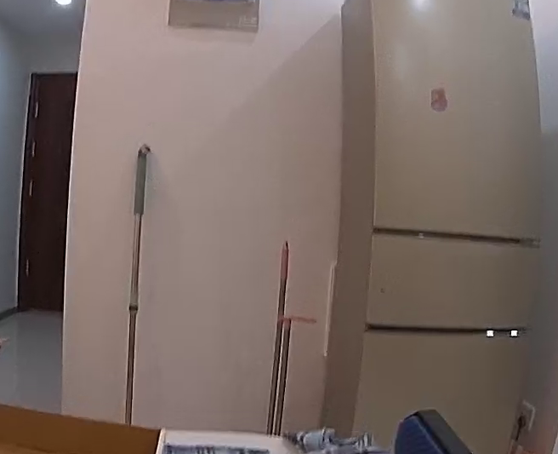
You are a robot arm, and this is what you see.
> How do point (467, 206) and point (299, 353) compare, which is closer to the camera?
point (467, 206)
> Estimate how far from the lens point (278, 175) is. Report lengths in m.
~1.79 m
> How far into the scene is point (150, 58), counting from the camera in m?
~1.75 m
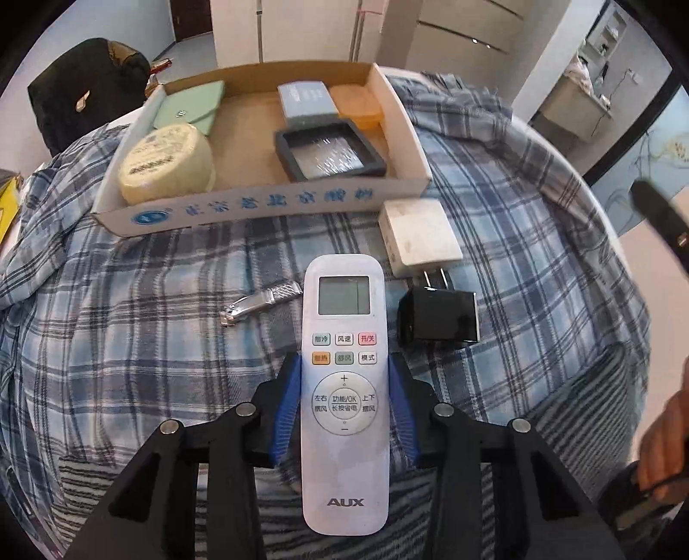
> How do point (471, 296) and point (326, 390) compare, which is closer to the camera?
point (326, 390)
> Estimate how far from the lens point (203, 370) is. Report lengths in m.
~0.13 m
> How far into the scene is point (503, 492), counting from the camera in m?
~0.05 m
